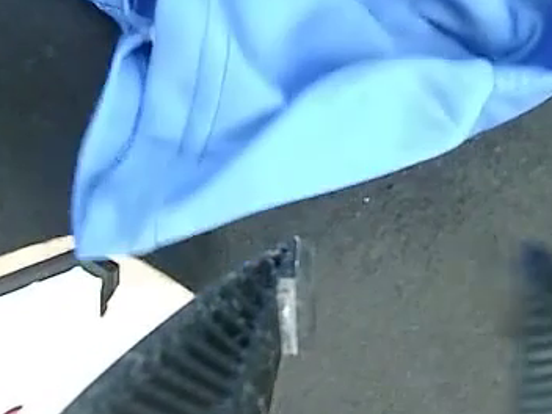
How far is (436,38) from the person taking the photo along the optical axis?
21.2 cm

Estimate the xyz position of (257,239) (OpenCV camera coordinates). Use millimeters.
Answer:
(-6, 11, 244)

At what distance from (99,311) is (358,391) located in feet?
0.32

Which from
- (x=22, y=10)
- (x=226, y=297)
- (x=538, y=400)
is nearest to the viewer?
(x=538, y=400)

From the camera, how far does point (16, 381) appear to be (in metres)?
0.27

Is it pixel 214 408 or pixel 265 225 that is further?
pixel 265 225

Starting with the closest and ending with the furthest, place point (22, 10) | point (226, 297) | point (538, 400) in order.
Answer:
point (538, 400)
point (226, 297)
point (22, 10)

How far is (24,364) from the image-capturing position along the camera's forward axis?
264 millimetres

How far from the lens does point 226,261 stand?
248mm

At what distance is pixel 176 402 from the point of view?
0.10 meters

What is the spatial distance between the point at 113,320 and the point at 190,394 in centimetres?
16.3

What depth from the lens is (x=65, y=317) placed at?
256 millimetres

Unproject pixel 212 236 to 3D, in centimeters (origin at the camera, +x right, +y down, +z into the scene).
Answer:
(-2.1, 1.0, 24.5)

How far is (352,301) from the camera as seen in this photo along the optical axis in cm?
25.4

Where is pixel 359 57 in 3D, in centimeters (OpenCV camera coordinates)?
(2.4, -4.3, 20.3)

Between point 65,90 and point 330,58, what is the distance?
84 millimetres

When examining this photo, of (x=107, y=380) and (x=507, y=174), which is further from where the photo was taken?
(x=507, y=174)

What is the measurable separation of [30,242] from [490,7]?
0.17 m

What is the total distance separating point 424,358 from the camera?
264mm

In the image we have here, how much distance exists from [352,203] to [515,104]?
0.06 metres

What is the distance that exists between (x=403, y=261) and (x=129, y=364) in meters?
0.16

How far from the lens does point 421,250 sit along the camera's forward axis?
0.24 m

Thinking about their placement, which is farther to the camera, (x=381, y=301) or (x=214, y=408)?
(x=381, y=301)
